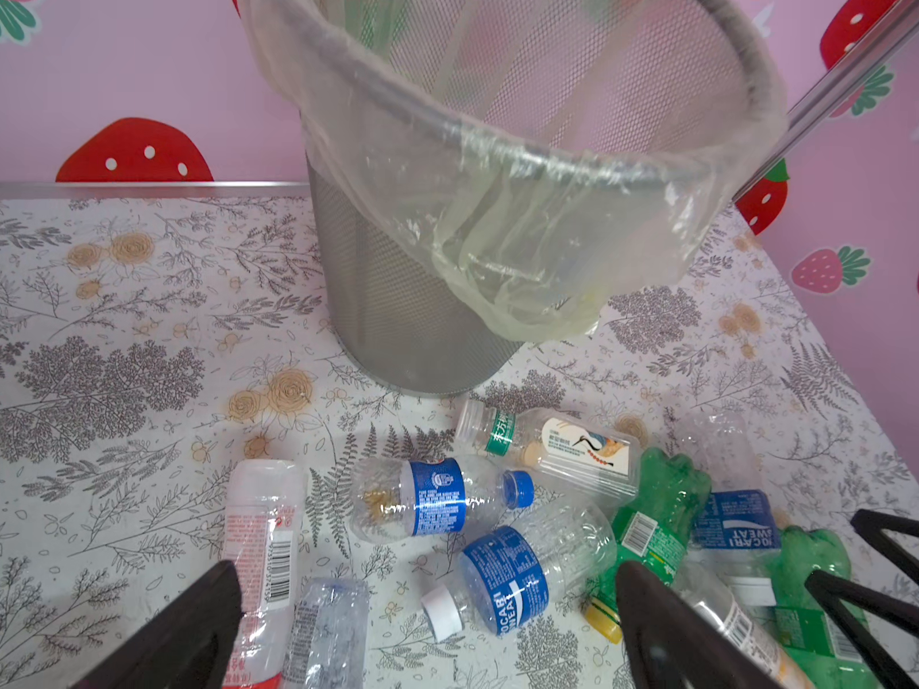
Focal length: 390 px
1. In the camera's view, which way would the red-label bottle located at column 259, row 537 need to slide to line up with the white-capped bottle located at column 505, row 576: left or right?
Right
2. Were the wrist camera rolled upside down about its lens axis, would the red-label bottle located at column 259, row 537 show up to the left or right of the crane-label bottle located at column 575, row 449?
Right
